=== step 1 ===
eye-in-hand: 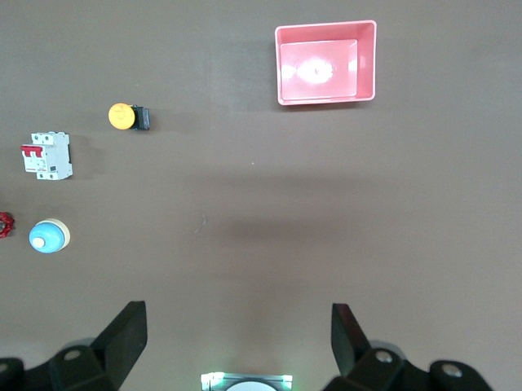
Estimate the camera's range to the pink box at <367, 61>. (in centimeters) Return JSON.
{"estimate_cm": 47.9}

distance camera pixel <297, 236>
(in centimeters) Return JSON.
{"estimate_cm": 59.8}

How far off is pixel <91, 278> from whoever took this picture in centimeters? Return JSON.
{"estimate_cm": 62.7}

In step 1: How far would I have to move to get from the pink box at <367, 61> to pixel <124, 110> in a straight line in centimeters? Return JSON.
{"estimate_cm": 37.6}

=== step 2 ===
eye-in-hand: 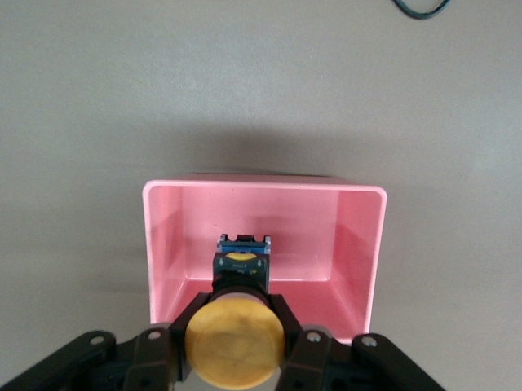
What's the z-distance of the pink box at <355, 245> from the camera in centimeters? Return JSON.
{"estimate_cm": 23.0}

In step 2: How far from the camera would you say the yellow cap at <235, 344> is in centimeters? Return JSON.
{"estimate_cm": 11.7}

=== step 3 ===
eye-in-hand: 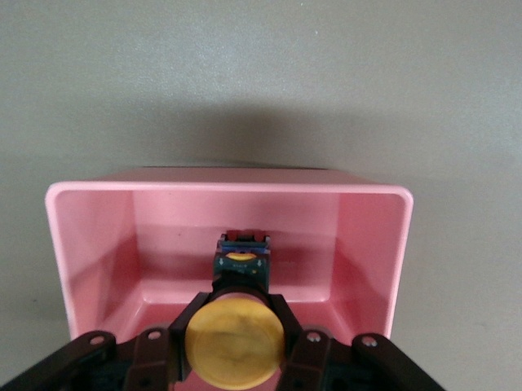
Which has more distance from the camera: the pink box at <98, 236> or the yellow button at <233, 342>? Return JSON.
{"estimate": "pink box"}

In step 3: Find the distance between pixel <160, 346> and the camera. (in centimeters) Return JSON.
{"estimate_cm": 10.7}

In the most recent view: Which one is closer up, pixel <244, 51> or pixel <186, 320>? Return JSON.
{"estimate": "pixel <186, 320>"}

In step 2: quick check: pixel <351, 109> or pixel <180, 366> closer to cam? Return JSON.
{"estimate": "pixel <180, 366>"}

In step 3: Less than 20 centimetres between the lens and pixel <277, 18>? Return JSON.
{"estimate": true}

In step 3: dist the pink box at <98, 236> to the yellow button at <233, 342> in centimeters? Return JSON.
{"estimate_cm": 8.3}

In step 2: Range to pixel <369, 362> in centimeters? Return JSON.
{"estimate_cm": 10.2}

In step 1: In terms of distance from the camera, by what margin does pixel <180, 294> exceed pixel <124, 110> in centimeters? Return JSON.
{"estimate_cm": 16.1}

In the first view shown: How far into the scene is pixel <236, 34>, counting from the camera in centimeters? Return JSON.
{"estimate_cm": 51.4}

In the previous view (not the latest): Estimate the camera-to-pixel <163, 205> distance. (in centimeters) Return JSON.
{"estimate_cm": 20.6}

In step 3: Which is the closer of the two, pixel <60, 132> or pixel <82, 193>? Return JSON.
{"estimate": "pixel <82, 193>"}

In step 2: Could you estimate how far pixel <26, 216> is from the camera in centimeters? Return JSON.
{"estimate_cm": 25.2}

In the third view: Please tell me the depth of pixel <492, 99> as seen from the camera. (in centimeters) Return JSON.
{"estimate_cm": 19.2}

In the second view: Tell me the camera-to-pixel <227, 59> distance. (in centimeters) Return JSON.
{"estimate_cm": 23.4}

